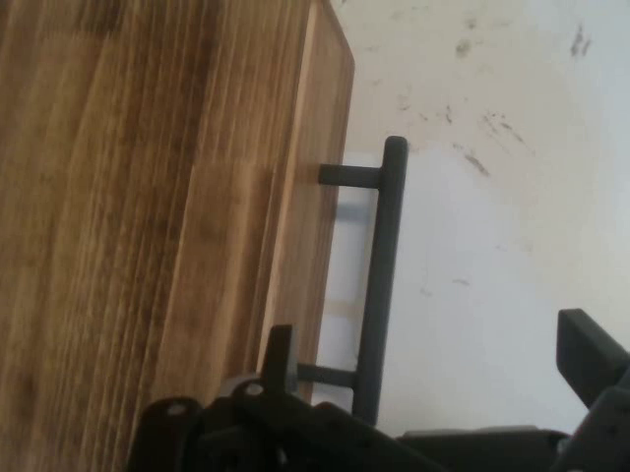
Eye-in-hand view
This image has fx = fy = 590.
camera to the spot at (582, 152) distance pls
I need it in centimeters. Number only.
41.2

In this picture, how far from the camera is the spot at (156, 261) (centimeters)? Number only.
32.2

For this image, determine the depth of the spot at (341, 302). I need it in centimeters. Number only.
43.1

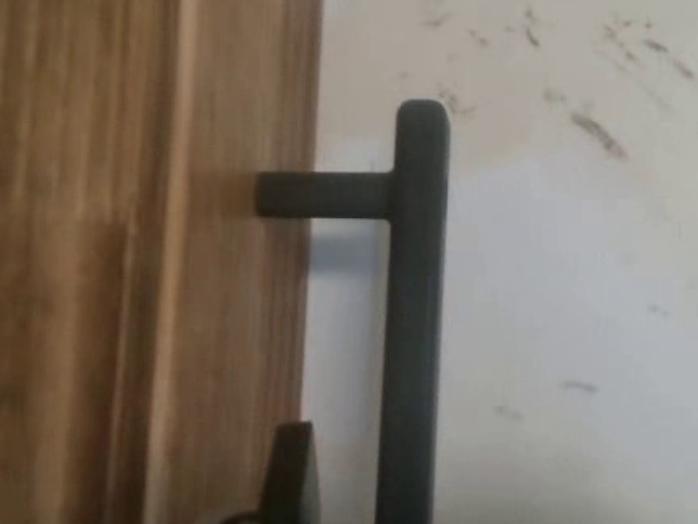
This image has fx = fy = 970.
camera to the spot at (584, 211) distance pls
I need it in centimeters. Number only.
32.8

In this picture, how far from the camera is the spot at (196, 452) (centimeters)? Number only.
24.2

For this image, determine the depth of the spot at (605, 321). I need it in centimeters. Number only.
32.3

